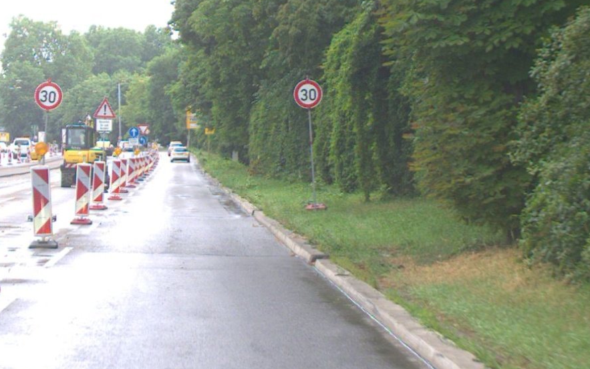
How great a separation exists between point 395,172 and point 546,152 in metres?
28.0

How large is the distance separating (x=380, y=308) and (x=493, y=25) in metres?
4.96

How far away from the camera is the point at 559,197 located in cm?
2423

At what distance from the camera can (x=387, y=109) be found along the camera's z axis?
52504 mm

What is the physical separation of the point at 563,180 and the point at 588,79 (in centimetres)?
97

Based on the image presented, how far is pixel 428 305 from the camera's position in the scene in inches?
784

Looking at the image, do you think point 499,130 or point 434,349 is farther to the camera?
point 499,130

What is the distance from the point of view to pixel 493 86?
26.2m

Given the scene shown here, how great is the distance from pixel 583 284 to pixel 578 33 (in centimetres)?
636

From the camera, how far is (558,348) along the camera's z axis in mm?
15086

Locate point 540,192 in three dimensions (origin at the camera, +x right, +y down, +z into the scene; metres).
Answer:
(2.75, 0.09, 25.90)

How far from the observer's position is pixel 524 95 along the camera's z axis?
25.9 metres

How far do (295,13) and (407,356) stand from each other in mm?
61558

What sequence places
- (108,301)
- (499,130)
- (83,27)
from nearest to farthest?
(108,301)
(499,130)
(83,27)

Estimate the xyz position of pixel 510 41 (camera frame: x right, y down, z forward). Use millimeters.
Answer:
(2377, -1575, 25490)

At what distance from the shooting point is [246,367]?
1570cm

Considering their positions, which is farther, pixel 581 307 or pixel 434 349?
pixel 581 307

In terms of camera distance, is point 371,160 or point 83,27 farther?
point 371,160

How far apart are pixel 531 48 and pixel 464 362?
11.0 m

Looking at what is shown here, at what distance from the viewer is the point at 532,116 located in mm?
25938

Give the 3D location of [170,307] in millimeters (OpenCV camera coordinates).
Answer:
(-1151, 1132, 21174)

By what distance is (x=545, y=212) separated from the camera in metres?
24.4

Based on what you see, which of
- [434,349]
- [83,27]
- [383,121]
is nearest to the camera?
[434,349]
